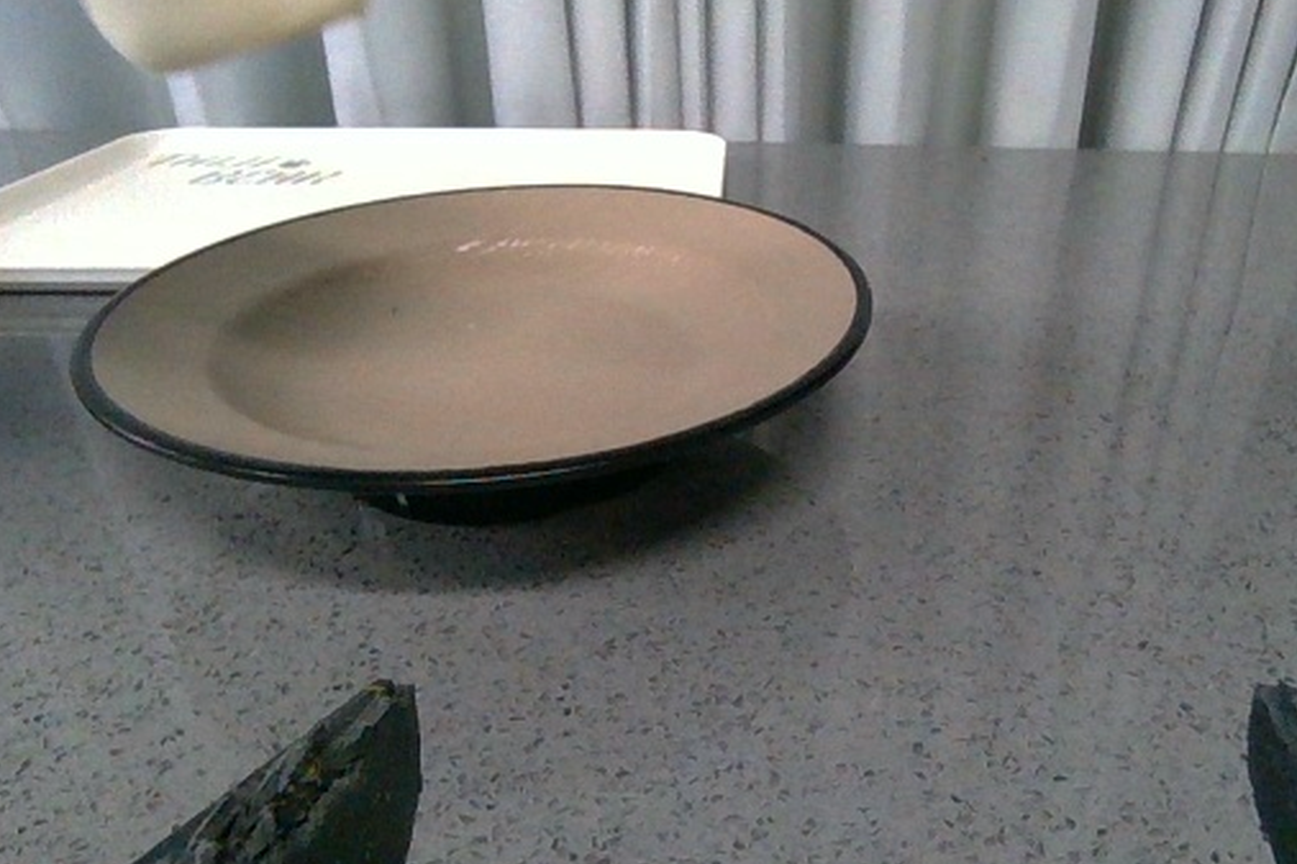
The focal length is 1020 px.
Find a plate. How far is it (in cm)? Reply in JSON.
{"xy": [519, 337], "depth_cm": 35.3}
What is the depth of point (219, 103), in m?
0.710
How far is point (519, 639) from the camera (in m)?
0.242
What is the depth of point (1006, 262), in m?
0.481
